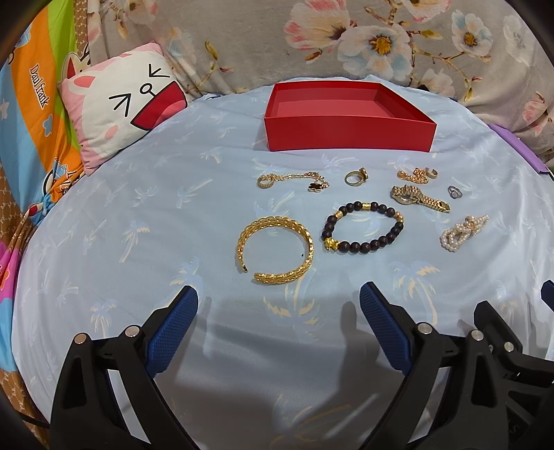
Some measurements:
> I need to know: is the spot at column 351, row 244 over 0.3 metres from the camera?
nope
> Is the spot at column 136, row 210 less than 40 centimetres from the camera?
yep
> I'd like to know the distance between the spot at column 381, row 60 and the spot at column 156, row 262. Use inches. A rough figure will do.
Approximately 27 inches.
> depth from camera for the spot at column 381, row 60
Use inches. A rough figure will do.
Around 16 inches.
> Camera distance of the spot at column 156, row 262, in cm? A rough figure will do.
Its depth is about 16 centimetres.
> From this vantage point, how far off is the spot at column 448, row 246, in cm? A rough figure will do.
14 centimetres or so.
